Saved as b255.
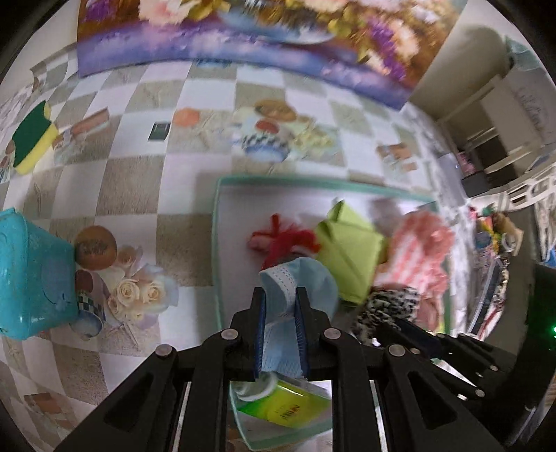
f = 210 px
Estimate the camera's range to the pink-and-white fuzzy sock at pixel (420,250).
Approximately 18.5cm.
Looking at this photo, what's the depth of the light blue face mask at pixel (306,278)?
Approximately 12.7cm.
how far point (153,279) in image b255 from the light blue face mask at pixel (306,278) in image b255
Approximately 12.1cm.
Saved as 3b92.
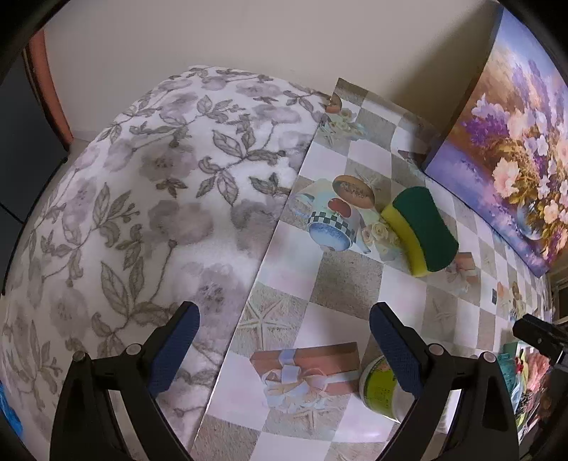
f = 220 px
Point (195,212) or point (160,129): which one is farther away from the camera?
Point (160,129).
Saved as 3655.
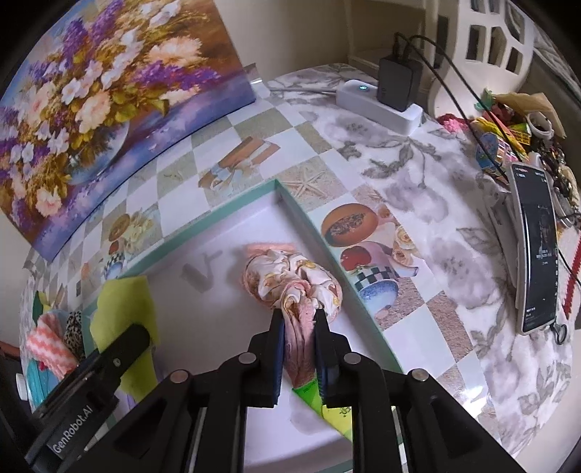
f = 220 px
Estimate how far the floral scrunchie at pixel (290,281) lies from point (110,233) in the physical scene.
Approximately 30.7cm.
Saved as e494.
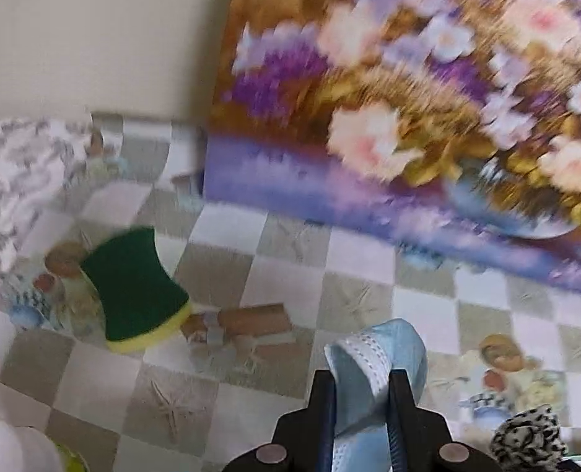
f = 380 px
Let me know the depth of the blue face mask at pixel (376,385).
Approximately 10.6cm.
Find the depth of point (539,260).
Approximately 35.9cm.
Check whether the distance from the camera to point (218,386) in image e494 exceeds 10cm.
Yes.
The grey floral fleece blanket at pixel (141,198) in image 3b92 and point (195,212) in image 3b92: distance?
Approximately 6.6cm.
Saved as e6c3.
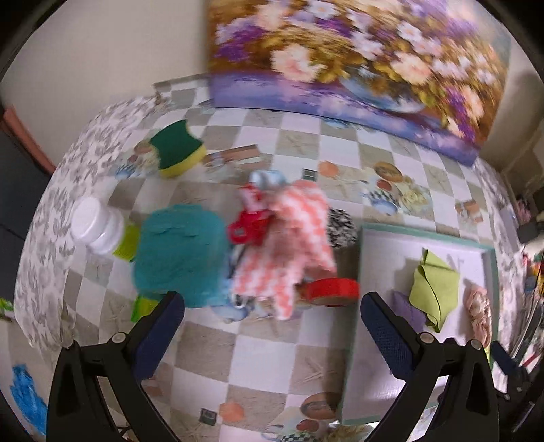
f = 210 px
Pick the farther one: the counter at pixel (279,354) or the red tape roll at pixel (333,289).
The counter.
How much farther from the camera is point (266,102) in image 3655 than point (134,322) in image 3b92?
14.0cm.
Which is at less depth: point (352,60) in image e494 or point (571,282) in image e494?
Point (352,60) in image e494.
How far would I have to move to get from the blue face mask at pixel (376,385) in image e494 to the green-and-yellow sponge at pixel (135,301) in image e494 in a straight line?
Approximately 22.9cm.
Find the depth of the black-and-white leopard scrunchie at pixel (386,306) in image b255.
Approximately 16.2cm.
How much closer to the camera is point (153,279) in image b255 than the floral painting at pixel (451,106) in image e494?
14.9cm.
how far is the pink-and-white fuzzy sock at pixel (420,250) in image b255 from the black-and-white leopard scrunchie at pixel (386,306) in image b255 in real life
Approximately 7.6cm.
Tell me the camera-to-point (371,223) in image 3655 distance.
Approximately 18.9cm.
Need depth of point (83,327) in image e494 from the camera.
Approximately 28.7cm.
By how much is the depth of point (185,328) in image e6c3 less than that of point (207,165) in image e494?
16.2cm.
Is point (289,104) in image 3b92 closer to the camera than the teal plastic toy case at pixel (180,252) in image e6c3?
No.
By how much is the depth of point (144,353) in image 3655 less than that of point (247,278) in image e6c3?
8.2cm.
